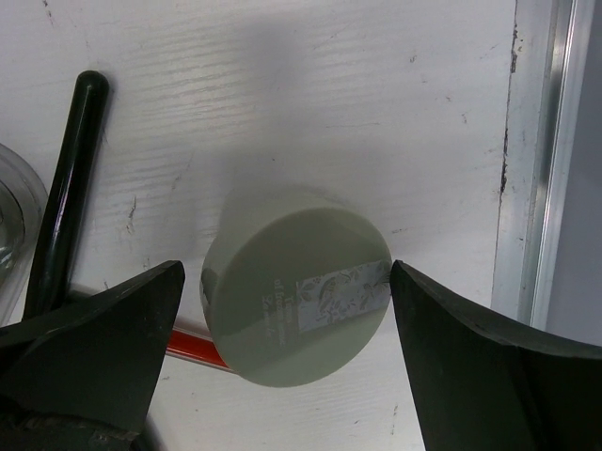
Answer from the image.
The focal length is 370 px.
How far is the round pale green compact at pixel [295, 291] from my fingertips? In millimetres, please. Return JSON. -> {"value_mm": 15}
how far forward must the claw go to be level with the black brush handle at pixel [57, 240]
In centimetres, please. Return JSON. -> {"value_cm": 0.9}
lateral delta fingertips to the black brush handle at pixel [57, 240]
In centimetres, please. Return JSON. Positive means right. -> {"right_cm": -9.3}
